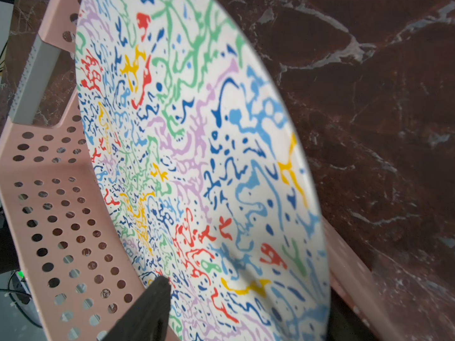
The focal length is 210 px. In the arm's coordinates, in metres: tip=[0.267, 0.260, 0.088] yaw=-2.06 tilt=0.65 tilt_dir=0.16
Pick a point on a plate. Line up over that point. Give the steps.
Plate: pixel (202, 176)
Where the gripper would land: (248, 275)
Offset right in the image ≈ -0.024 m
Offset up in the image ≈ 0.046 m
Image right, in the arm's axes = (cos(yaw), sin(yaw)) = (cos(-2.06), sin(-2.06)) = (-0.470, -0.883)
Image up, in the arm's axes = (-sin(yaw), cos(yaw)) = (0.883, -0.470)
Move = offset right × image right + offset up × image up = -0.024 × (-0.470, -0.883) + 0.046 × (0.883, -0.470) = (0.052, 0.000) m
Target = tip + move = (0.267, 0.260) + (0.052, 0.000) = (0.319, 0.260) m
Distance to move = √(0.052² + 0.000²) = 0.052 m
Lined up already (within 0.02 m)? 0.052 ≥ 0.02, so no
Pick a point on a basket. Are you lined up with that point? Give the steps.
Basket: pixel (56, 209)
Where the gripper would land: (248, 275)
Offset right in the image ≈ -0.226 m
Offset up in the image ≈ 0.011 m
Image right, in the arm's axes = (cos(yaw), sin(yaw)) = (cos(-2.06), sin(-2.06)) = (-0.470, -0.883)
Image up, in the arm's axes = (-sin(yaw), cos(yaw)) = (0.883, -0.470)
Move = offset right × image right + offset up × image up = -0.226 × (-0.470, -0.883) + 0.011 × (0.883, -0.470) = (0.116, 0.194) m
Target = tip + move = (0.267, 0.260) + (0.116, 0.194) = (0.383, 0.454) m
Distance to move = √(0.116² + 0.194²) = 0.226 m
Lined up (within 0.02 m)? 0.226 ≥ 0.02, so no
